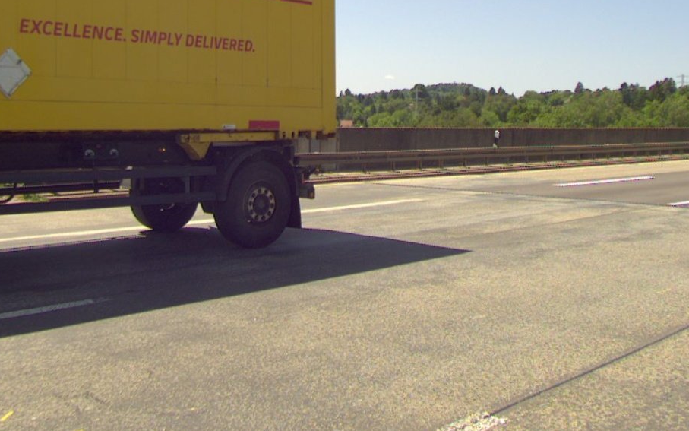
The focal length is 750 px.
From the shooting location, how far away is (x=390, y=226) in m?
11.5

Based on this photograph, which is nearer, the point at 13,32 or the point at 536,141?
the point at 13,32

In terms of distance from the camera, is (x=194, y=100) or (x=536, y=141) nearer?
(x=194, y=100)

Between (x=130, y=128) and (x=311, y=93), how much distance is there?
271cm

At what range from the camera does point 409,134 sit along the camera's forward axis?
24892 mm

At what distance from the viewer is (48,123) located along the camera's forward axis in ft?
23.5

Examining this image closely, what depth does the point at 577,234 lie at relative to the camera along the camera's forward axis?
10.8 m

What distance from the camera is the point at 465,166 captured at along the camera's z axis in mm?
25596

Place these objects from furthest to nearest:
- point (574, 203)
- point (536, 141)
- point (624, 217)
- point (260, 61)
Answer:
point (536, 141), point (574, 203), point (624, 217), point (260, 61)

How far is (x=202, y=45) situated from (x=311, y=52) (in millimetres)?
1788

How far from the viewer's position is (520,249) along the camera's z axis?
9.46 meters

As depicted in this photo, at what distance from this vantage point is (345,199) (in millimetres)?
15690

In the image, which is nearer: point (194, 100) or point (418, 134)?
point (194, 100)

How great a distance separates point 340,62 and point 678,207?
7685mm

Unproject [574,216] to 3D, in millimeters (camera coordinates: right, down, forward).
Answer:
(3689, -15, 12823)

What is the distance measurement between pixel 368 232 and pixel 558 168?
18.6 m

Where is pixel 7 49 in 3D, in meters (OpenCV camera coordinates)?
(-3.21, -1.51, 6.79)

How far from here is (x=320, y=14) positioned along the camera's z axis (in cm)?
979

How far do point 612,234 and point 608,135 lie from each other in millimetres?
26006

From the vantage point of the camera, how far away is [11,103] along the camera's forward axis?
22.6 ft

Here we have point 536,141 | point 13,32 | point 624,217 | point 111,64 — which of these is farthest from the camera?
point 536,141

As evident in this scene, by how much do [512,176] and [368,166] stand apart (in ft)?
13.8

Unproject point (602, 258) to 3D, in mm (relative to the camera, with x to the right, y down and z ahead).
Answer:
(2853, 436, 8952)
